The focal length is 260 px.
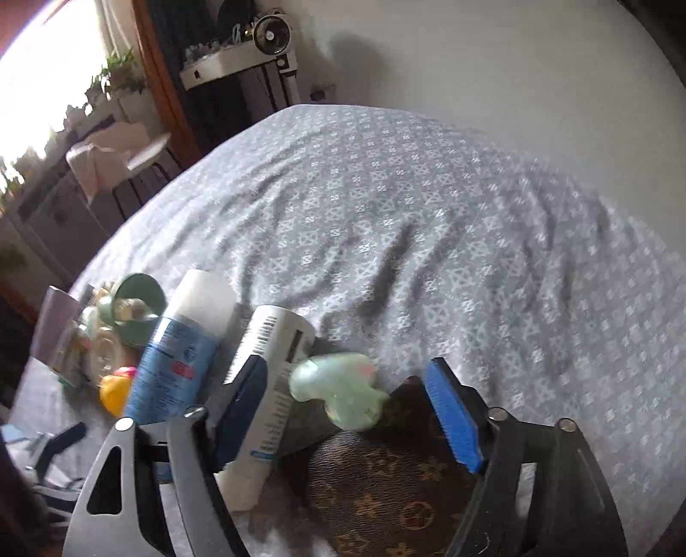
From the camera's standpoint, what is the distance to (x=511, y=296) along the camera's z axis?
198mm

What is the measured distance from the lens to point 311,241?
10.51 inches

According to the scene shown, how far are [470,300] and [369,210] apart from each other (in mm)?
140

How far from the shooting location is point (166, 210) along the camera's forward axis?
0.373m

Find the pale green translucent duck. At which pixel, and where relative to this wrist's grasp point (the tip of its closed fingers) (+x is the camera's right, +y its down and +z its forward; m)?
(339, 394), offset (-0.003, 0.027, 0.010)

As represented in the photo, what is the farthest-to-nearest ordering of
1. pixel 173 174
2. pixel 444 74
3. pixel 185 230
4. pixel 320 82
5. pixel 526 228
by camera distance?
pixel 173 174 > pixel 320 82 > pixel 444 74 > pixel 185 230 > pixel 526 228

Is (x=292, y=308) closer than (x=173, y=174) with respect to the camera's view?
Yes

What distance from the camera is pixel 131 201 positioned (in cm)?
113.2

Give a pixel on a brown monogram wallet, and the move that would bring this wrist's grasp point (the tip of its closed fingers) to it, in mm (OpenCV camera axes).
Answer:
[386, 493], offset (27, 100, -1)

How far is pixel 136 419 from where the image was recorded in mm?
125

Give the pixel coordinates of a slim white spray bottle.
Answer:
[275, 369]

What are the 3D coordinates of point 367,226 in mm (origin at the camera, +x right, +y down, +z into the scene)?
(24, -57, 262)

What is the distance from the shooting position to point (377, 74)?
0.817 meters

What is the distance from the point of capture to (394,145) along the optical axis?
33.5 centimetres

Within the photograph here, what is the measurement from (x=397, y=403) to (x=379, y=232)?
0.528ft

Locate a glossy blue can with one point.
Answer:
[176,360]

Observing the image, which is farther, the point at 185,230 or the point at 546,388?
the point at 185,230

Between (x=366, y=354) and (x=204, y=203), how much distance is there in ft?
1.068

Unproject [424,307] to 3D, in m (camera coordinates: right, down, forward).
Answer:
(0.066, 0.021, 0.209)

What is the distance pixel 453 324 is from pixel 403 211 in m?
0.129

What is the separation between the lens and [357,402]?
141mm
